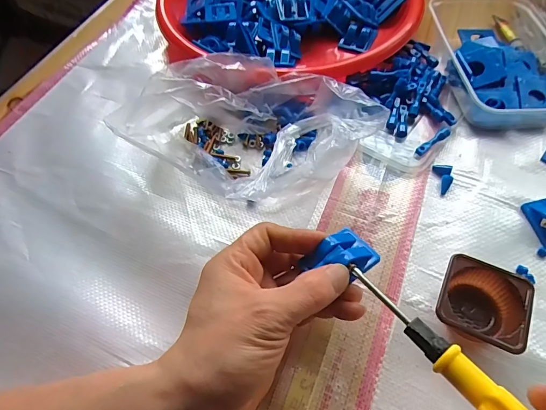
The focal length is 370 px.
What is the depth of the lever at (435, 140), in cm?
34.2
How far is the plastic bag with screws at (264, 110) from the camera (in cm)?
32.5
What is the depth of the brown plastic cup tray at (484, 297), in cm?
25.5
